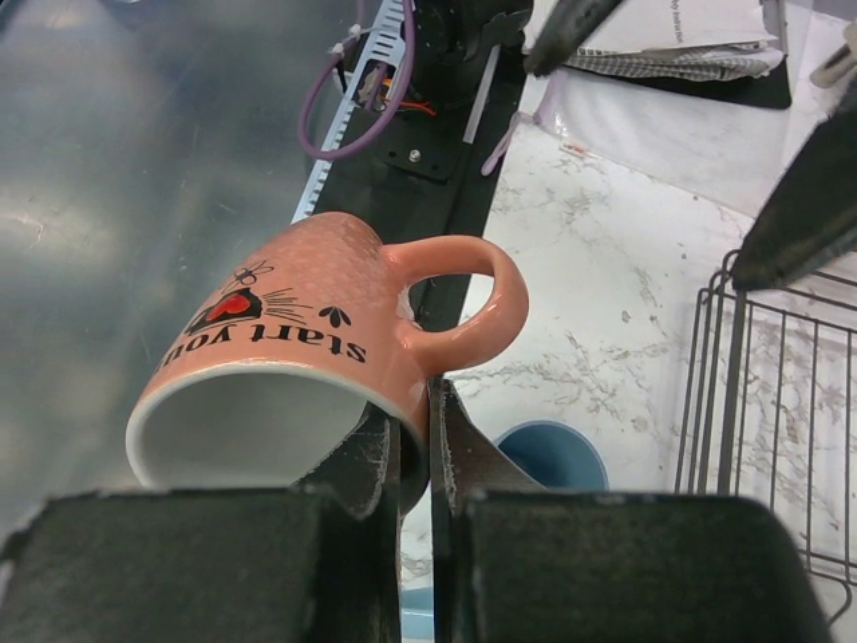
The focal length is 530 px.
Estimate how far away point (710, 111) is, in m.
0.52
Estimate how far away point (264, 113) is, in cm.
47.5
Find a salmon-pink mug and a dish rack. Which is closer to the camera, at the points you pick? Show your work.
Salmon-pink mug: pixel (308, 335), depth ≈ 10.8 cm
Dish rack: pixel (769, 436), depth ≈ 43.8 cm
Comparison: 10.8 < 43.8
Answer: salmon-pink mug
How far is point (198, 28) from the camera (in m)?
0.49
